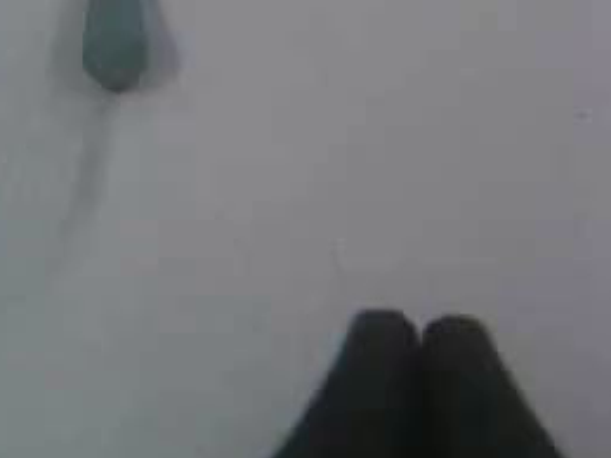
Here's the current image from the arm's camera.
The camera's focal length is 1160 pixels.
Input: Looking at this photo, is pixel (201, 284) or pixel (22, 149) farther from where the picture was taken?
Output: pixel (22, 149)
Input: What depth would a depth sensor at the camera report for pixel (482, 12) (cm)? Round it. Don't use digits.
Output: forty-nine centimetres
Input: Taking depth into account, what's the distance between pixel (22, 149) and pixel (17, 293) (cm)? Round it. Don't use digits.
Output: eight centimetres
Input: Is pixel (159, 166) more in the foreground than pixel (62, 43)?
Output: yes
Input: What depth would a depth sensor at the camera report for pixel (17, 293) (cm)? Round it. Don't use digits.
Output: thirty-eight centimetres
